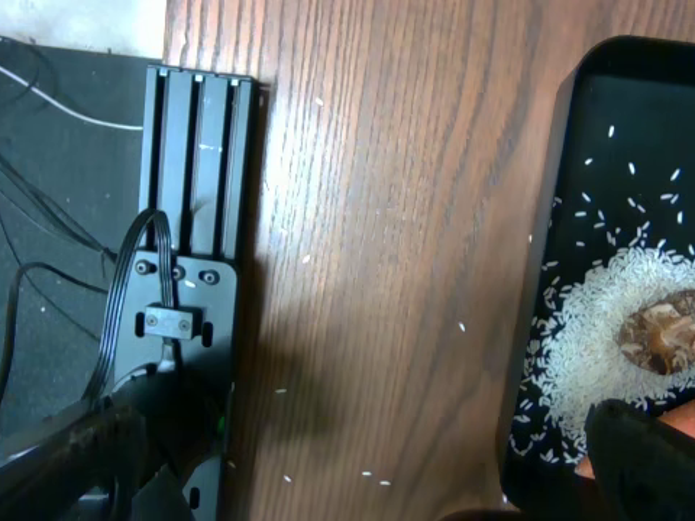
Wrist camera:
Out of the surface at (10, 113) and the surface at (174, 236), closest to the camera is the surface at (174, 236).
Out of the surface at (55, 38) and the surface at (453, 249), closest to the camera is the surface at (453, 249).
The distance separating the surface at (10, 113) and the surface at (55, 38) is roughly 14.7 cm.
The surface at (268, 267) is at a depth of 29.9 cm.
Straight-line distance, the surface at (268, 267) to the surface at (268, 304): 2.5 cm.
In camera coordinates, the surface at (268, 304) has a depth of 30.4 cm.
